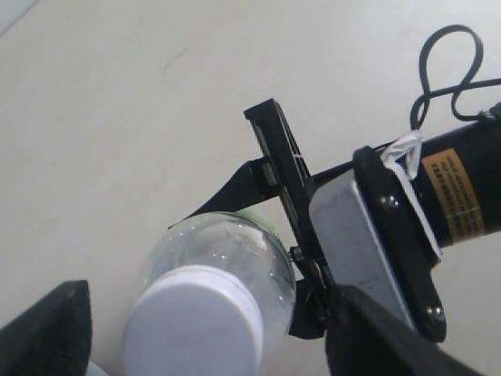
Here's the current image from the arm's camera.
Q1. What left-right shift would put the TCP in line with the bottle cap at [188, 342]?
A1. Left by 0.7 centimeters.

